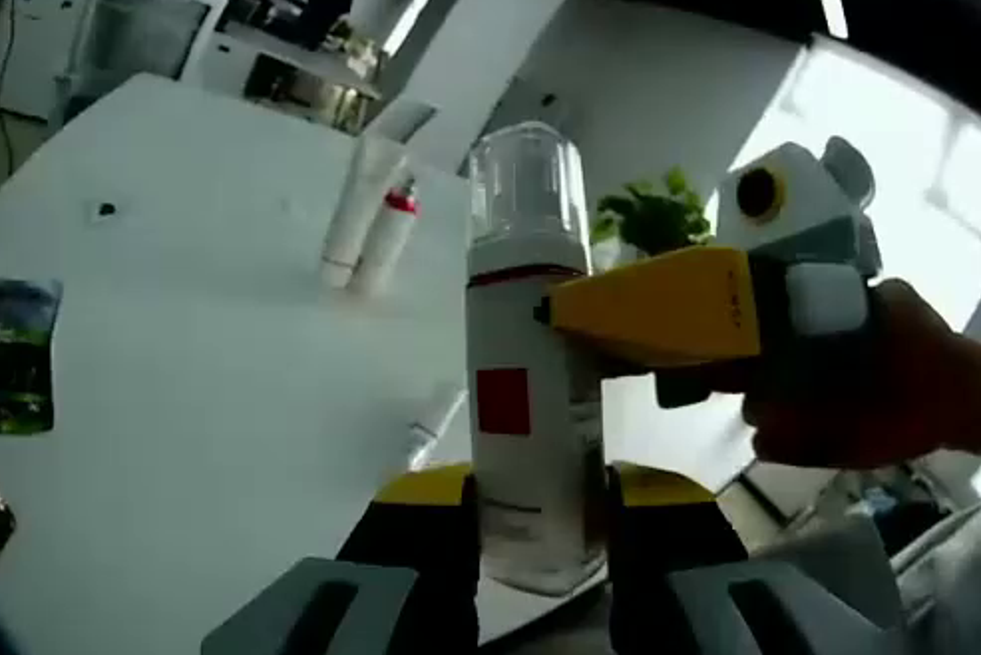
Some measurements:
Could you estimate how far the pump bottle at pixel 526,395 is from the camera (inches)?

3.4 inches or so.

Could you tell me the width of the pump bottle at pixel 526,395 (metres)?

My estimate is 0.027 metres.

